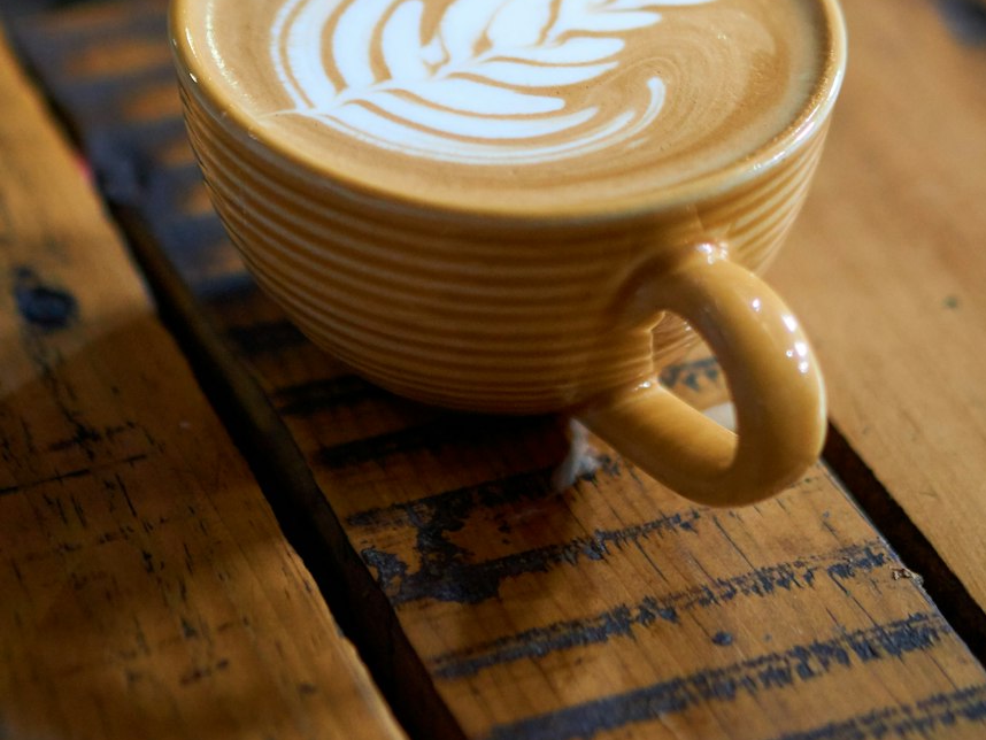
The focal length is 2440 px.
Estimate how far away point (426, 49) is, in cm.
39.4
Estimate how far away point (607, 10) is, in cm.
40.6
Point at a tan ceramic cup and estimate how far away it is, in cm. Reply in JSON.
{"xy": [528, 239], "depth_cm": 34.9}
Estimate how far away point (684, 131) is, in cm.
37.5
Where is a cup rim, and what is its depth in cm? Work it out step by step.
Pixel: (509, 213)
Edge pixels: (168, 22), (845, 68)
Size in pixels = √((845 - 168)² + (68 - 22)²) = 679 px
True size ≈ 10.2 cm
Depth = focal length × true size / size in pixels = 2440 × 10.2 / 679 = 36.7 cm
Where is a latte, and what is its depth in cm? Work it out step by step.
Pixel: (503, 27)
Edge pixels: (183, 1), (829, 47)
Size in pixels = √((829 - 183)² + (47 - 1)²) = 648 px
True size ≈ 10.6 cm
Depth = focal length × true size / size in pixels = 2440 × 10.6 / 648 = 39.9 cm
